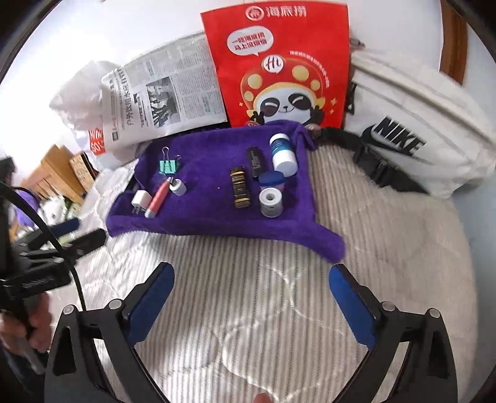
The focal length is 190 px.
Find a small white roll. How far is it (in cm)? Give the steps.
Pixel: (271, 196)
Edges: (260, 203), (281, 201)
Apparent size = √((281 − 260)² + (203 − 201)²) = 21 px
Actual size ≈ 2.8 cm
Depth = focal length × actual size ÷ apparent size = 190 × 2.8 ÷ 21 = 25.3 cm
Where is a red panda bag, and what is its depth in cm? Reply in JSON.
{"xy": [281, 56], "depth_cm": 23.2}
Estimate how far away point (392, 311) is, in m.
0.06
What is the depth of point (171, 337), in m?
0.19
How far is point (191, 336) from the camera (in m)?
0.19
